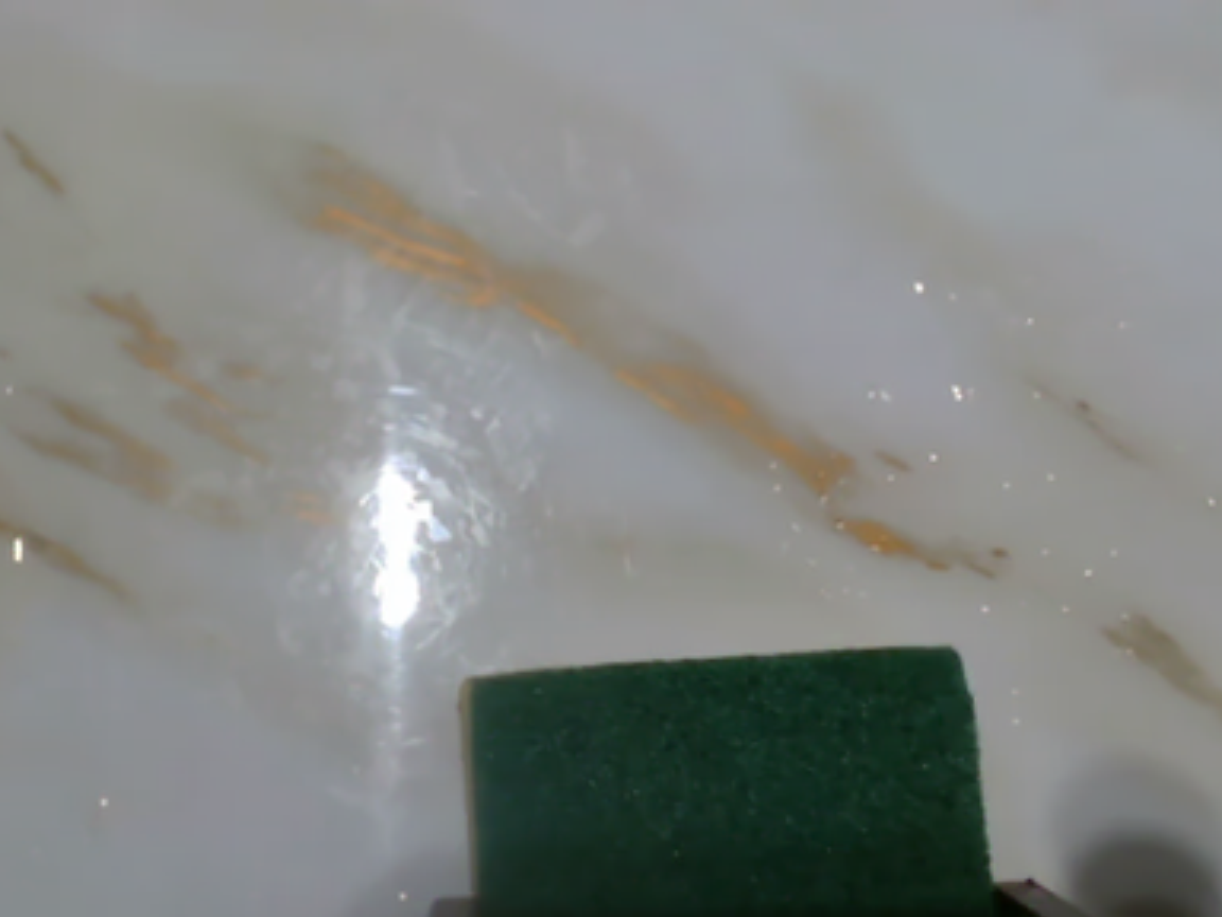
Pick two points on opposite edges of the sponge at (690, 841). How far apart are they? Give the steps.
True span ≈ 5.2 cm
Endpoints: (477, 858), (981, 818)
Span in the image = √((981 - 477)² + (858 - 818)²) = 506 px
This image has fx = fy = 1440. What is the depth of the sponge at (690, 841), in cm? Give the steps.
Depth = focal length × true span / span in the image = 1440 × 5.2 / 506 = 14.8 cm
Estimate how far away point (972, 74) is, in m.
0.244
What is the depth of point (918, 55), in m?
0.244
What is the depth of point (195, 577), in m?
0.230
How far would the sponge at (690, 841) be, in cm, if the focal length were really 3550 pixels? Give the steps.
Depth = focal length × true span / span in the image = 3550 × 5.2 / 506 = 36.5 cm
